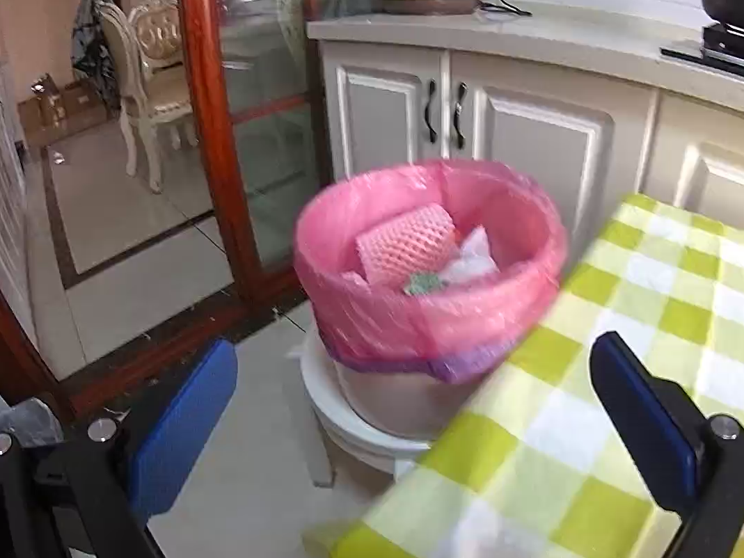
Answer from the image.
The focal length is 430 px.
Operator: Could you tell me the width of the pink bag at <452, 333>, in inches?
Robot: I'd put it at 8.6 inches.
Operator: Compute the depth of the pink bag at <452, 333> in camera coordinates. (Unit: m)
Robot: It's about 0.306 metres away.
